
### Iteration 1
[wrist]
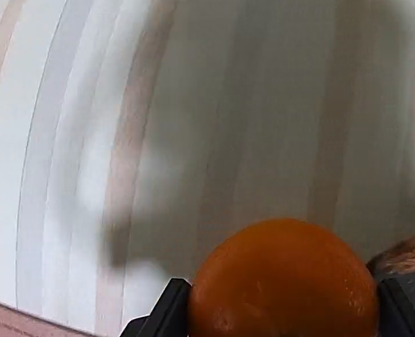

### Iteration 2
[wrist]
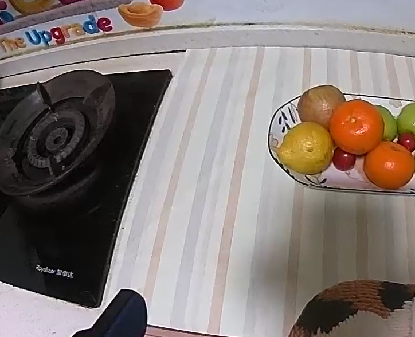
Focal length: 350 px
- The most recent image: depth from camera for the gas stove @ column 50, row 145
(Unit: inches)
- Close to 21.6 inches.
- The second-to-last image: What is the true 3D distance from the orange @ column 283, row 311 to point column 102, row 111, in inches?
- 4.3 inches or so.
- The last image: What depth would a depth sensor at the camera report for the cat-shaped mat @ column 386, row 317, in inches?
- 12.6 inches.
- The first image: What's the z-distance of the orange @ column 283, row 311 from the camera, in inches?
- Maybe 3.4 inches.
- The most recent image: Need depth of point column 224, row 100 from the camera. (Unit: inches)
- 21.3 inches, roughly.
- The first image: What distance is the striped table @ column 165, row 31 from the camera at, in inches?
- It's roughly 5.8 inches from the lens.
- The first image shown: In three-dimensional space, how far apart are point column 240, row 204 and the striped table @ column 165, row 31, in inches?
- That's roughly 3.2 inches.
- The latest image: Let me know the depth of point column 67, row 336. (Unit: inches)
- It's about 15.3 inches away.
